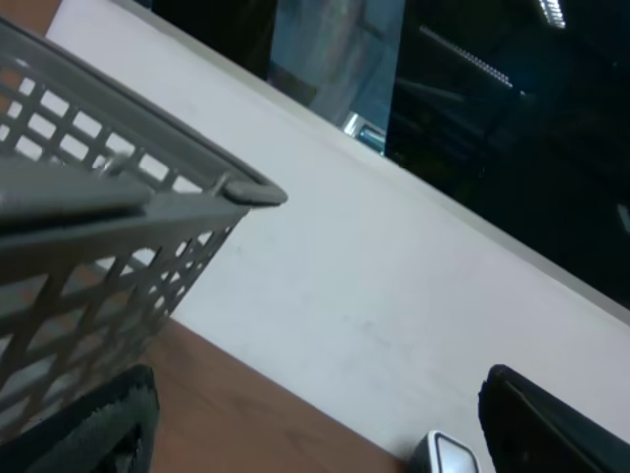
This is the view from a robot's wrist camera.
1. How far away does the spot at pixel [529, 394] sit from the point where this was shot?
About 7.7 cm
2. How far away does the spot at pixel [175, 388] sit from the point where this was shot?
About 50.7 cm
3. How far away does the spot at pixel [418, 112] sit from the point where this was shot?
About 63.8 cm
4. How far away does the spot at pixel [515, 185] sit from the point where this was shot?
About 64.0 cm
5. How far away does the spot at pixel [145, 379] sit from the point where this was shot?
About 9.0 cm
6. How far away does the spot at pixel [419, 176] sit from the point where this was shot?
About 64.4 cm
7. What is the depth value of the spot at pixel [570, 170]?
About 63.5 cm
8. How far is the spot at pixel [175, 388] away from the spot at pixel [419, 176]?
About 44.4 cm
